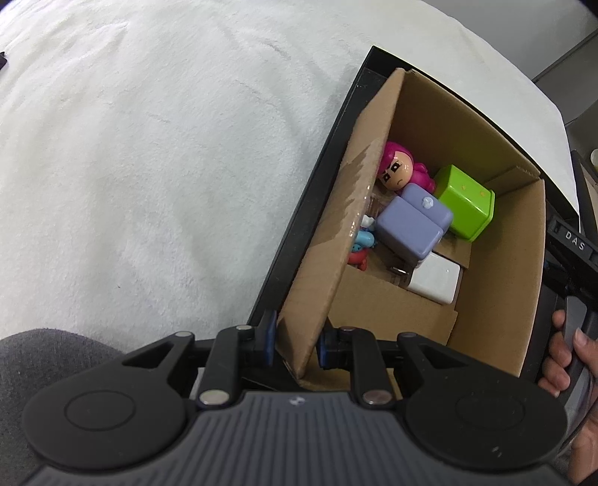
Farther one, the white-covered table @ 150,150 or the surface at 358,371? white-covered table @ 150,150
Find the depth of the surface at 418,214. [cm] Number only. 16.3
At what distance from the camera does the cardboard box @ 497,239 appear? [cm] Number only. 18.4
